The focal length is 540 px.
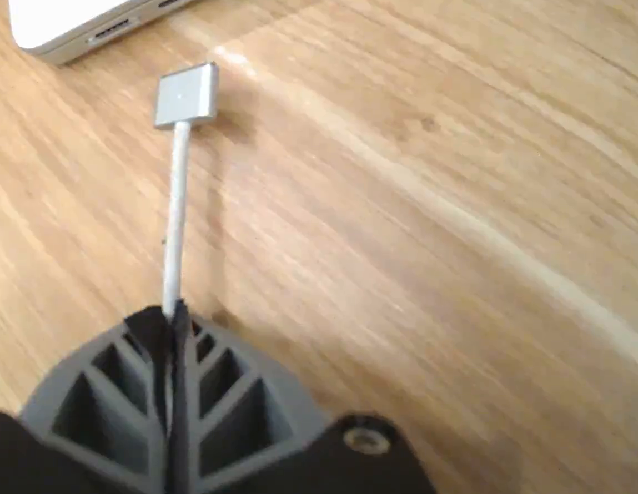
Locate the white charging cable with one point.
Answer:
(176, 216)

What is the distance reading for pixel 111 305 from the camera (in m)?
0.132

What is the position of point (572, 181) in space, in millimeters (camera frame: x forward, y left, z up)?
(114, -50, 12)

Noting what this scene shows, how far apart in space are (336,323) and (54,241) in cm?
7.8

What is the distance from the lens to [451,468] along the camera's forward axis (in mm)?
114

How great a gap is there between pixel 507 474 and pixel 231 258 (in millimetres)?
71

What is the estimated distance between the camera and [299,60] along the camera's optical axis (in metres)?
0.127

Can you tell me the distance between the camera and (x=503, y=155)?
11.7cm

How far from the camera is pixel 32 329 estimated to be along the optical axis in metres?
0.137

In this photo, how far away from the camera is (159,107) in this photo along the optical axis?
0.401 ft

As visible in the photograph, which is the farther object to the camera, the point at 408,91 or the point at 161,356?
the point at 408,91

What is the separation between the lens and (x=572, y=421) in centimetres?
11.1

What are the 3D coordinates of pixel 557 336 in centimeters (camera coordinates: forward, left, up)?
(11.2, -4.6, -1.7)

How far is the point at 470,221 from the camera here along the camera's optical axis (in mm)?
117

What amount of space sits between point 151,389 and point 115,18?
0.092m

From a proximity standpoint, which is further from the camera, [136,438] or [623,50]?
[623,50]

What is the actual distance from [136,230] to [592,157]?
0.102 m
